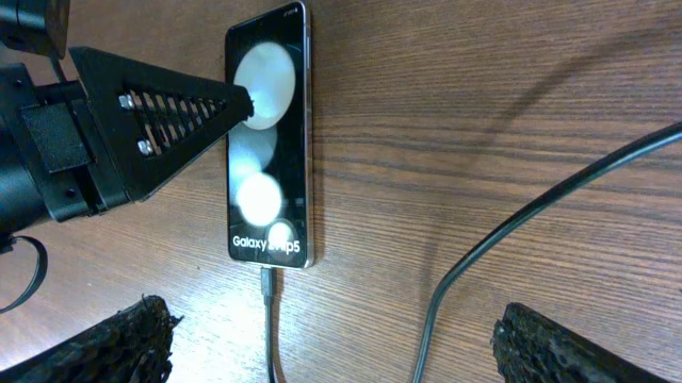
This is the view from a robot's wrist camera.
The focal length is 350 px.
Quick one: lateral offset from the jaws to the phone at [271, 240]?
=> left 4.3 centimeters
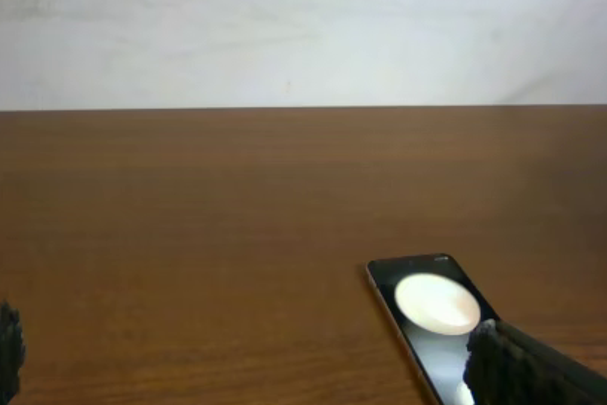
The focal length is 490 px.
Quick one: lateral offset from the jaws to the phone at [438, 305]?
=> right 12.5 centimeters
